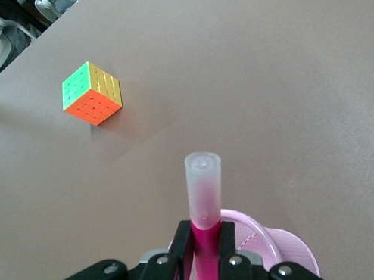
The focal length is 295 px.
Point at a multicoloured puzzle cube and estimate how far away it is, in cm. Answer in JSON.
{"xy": [91, 93], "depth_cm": 40.8}
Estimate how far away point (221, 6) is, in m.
0.411
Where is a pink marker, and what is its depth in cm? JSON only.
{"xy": [203, 213], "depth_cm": 13.7}
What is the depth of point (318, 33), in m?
0.316
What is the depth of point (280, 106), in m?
0.309
